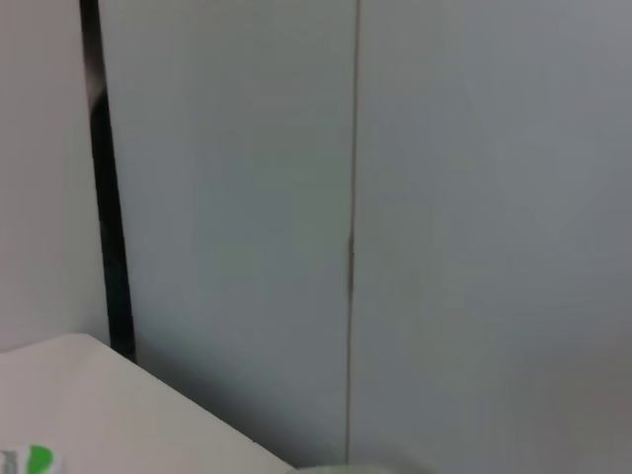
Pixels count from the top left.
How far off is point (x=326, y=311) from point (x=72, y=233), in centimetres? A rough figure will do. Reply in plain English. As the crow flies, point (x=72, y=233) to point (x=326, y=311) is 38 cm.
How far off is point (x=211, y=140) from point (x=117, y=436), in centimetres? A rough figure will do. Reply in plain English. As the crow flies, point (x=117, y=436) to point (x=211, y=140) is 27 cm.
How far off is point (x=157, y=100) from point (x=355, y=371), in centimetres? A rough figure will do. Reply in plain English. As the crow flies, point (x=355, y=371) to point (x=157, y=100) is 33 cm.
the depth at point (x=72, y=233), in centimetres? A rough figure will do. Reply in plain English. Along the camera's viewing axis, point (x=72, y=233) is 69 cm out.
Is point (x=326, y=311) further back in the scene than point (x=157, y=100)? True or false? False
